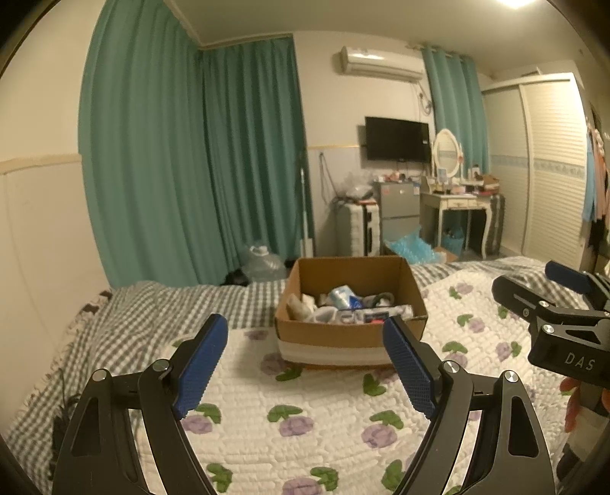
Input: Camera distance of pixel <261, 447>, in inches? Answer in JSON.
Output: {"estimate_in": 8.8}
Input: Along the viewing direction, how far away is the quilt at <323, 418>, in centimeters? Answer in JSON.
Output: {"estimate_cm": 27.1}
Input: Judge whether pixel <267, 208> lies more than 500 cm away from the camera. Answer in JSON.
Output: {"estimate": false}
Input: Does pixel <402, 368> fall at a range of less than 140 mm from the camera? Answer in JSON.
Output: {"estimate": true}
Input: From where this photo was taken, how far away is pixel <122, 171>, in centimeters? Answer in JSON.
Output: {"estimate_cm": 74.6}
